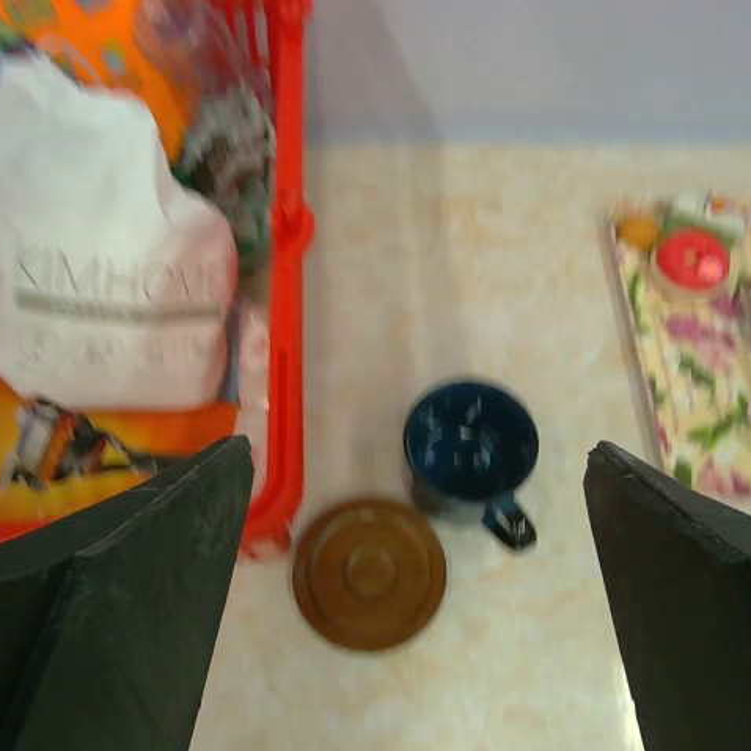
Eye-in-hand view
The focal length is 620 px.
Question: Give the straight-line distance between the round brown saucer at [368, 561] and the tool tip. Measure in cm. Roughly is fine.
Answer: roughly 34 cm

